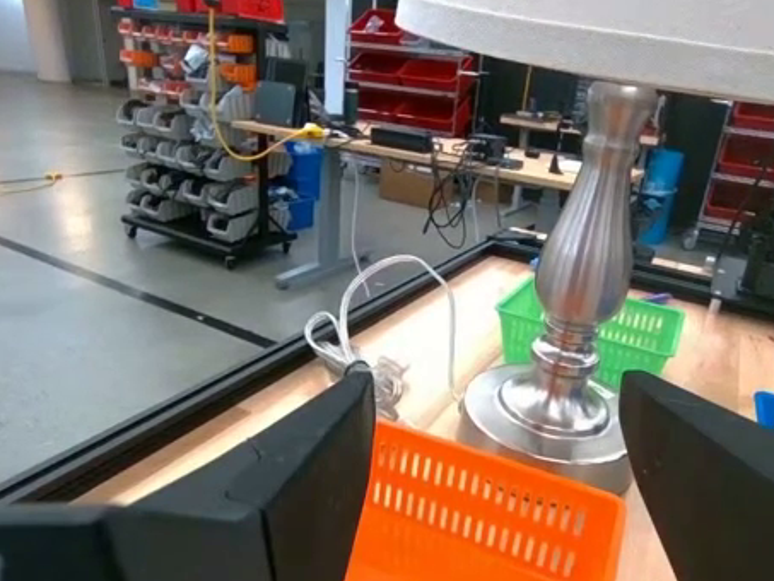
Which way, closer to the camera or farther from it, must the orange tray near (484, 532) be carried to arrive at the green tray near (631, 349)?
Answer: Farther.
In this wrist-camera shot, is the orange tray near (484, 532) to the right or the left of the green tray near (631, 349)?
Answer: Left.
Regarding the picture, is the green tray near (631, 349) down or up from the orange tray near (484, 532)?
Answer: Up.
